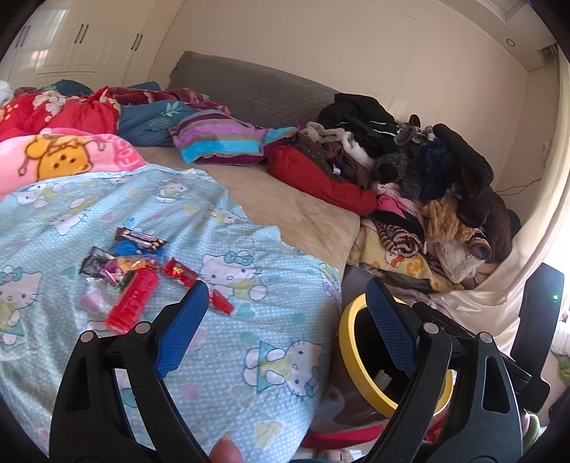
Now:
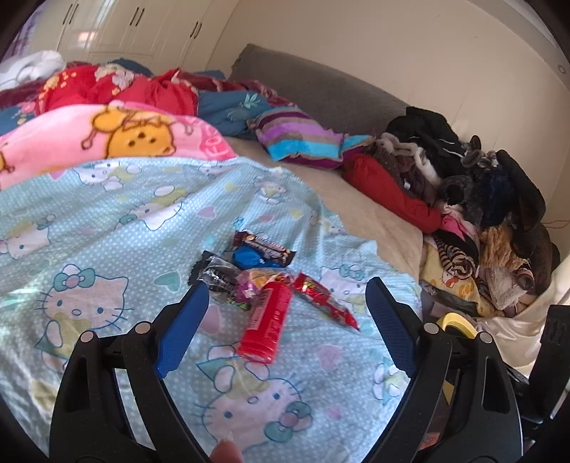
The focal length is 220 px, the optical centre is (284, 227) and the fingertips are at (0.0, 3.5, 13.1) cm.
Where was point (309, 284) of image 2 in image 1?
[178, 269]
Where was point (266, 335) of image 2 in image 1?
[123, 310]
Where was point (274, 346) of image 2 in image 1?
[131, 321]
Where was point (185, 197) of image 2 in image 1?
[90, 206]
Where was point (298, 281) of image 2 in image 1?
[168, 267]
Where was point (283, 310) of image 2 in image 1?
[143, 290]
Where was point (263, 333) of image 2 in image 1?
[120, 309]
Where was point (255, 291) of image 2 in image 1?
[123, 274]
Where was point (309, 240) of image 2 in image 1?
[197, 231]
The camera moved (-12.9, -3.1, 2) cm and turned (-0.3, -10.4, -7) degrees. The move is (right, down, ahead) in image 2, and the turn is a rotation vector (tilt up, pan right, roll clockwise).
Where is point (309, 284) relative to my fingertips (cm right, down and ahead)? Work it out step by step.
In image 1: (178, 269)
Lens distortion: too large to triangulate
Depth by eye ~ 26.9 cm
Right of the camera ~ 3.1 cm
Down from the camera ~ 7.2 cm
Offset = (right, down, depth) - fingertips = (3.1, 7.2, 26.9) - (0.0, 3.5, 13.1) = (3.1, 3.7, 13.8) cm
Would closing now pinch that exact spot? no
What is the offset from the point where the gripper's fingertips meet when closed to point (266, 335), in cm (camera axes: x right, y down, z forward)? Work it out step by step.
In image 1: (123, 310)
Lens distortion: too large to triangulate
Depth by eye ~ 18.3 cm
Right of the camera ~ -1.6 cm
Down from the camera ~ 9.9 cm
Offset = (right, down, depth) - fingertips = (-1.6, 9.9, 18.3) - (0.0, 3.5, 13.1) = (-1.6, 6.4, 5.2) cm
Would closing now pinch that exact spot? no
